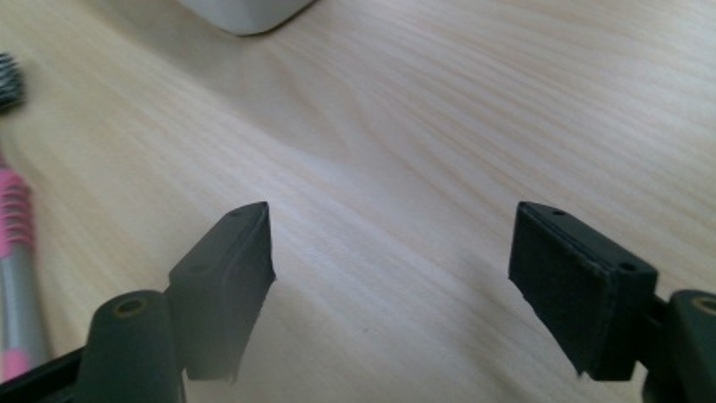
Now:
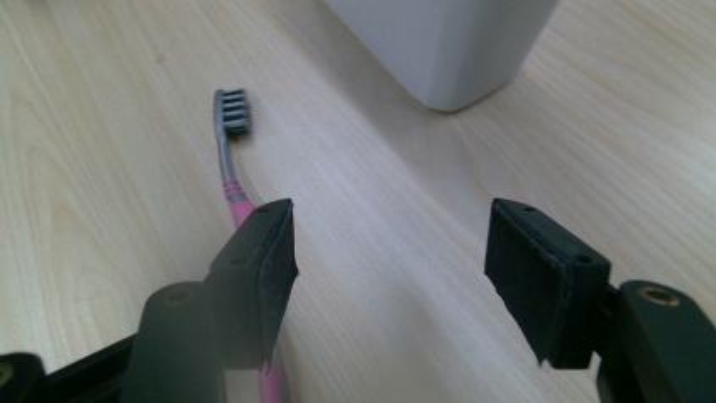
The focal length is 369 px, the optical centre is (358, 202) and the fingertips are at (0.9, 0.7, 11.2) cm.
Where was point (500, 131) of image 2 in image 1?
[321, 42]
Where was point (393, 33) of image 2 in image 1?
out of view
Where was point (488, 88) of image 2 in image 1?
[301, 4]
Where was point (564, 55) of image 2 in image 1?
out of view
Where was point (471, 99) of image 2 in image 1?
[283, 16]
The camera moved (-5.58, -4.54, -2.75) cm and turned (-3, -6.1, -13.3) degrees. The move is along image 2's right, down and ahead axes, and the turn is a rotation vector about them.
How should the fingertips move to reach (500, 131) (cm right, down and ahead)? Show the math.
Match in image 1: (321, 42)
Lens distortion: small
With the camera's turn undone = (321, 42) rotated by (3, 6.1, 13.3) degrees = (401, 19)
Parallax in y = 19 - 131 = -112 px
Pixels from centre = 19 - 202 = -183 px
Depth = (focal length * move down - pixels from centre * move ahead) / parallax = (369 * (-4.54) - (-183) * (-2.75)) / (-112) = (-1675.26 - 503.25) / (-112) = -2178.51 / (-112) = 19.5 cm
Right of the camera = (x - centre x) * depth / focal length = (500 - 358) * 19.5 / 369 = 7.5 cm
Down from the camera = (y - centre y) * depth / focal length = (131 - 202) * 19.5 / 369 = -3.8 cm
From the fingertips = (right, down, depth) - fingertips = (7.5, -3.8, 19.5) - (0.9, 0.7, 11.2) = (6.6, -4.5, 8.3) cm
Would closing now pinch that exact spot? no
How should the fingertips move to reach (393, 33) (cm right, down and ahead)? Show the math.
Match in image 1: out of view, so can't triangulate
Depth: about 17.7 cm
Right of the camera = (x - centre x) * depth / focal length = (393 - 358) * 17.7 / 369 = 1.7 cm
Down from the camera = (y - centre y) * depth / focal length = (33 - 202) * 17.7 / 369 = -8.1 cm
From the fingertips = (right, down, depth) - fingertips = (1.7, -8.1, 17.7) - (0.9, 0.7, 11.2) = (0.8, -8.8, 6.5) cm
Would closing now pinch that exact spot? no
